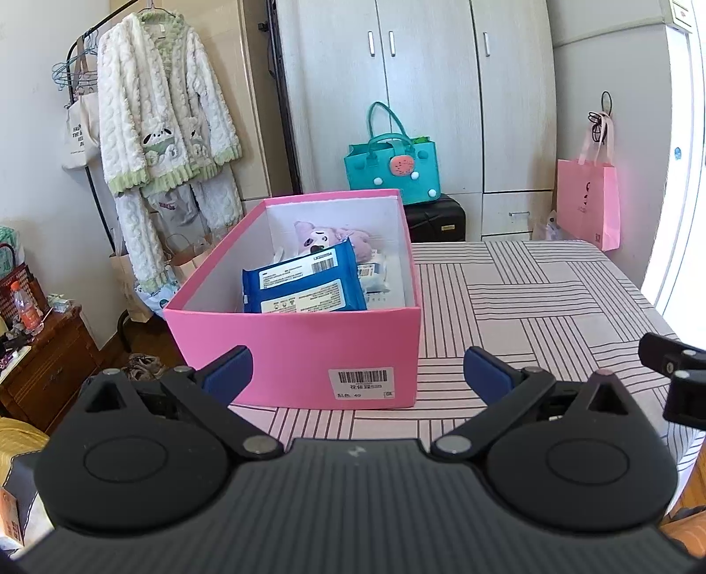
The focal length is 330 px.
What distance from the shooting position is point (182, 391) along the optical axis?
0.08m

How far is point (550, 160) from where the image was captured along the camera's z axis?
44.76 inches

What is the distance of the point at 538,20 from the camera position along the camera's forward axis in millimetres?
850

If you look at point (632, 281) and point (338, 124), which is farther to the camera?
point (338, 124)

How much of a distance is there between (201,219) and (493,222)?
51.05 inches

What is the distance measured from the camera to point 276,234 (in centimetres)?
49.7

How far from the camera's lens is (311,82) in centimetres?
102.4

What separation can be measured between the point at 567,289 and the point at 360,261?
295 mm

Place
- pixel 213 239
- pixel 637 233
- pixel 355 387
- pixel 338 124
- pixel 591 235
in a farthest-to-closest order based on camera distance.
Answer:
pixel 213 239
pixel 338 124
pixel 591 235
pixel 637 233
pixel 355 387

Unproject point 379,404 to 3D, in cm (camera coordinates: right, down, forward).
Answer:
(2.0, 11.1, 26.2)

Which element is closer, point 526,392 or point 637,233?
point 526,392

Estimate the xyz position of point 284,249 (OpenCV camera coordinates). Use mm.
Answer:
(-111, -36, 509)

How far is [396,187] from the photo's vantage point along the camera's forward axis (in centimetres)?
104.0

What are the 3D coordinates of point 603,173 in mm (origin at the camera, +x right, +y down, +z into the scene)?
(723, -289, 725)

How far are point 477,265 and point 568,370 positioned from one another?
22.8cm

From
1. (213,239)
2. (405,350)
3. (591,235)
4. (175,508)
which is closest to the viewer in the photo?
(175,508)

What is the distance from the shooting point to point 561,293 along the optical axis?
38.1 cm

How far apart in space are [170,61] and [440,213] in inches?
41.92

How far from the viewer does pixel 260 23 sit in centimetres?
109.0

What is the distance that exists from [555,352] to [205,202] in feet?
4.26

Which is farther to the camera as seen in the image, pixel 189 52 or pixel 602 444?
pixel 189 52

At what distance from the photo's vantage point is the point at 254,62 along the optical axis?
3.633 feet

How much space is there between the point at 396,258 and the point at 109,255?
4.720 ft
